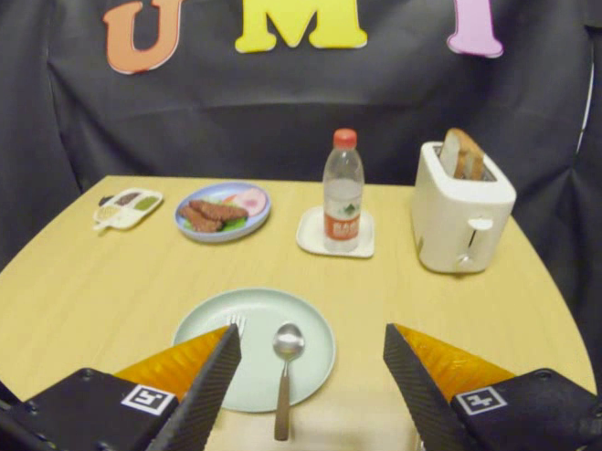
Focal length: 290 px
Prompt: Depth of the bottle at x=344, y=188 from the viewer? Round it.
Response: approx. 0.41 m

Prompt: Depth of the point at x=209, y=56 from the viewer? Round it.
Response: approx. 0.65 m

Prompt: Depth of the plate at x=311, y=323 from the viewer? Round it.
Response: approx. 0.37 m

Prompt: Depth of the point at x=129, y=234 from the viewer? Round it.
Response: approx. 0.57 m

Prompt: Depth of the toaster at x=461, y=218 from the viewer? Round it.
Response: approx. 0.35 m

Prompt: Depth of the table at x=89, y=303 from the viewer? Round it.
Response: approx. 0.40 m

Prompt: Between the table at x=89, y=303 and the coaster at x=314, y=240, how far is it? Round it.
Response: approx. 0.44 m

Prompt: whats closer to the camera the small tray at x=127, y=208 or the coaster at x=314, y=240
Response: the coaster

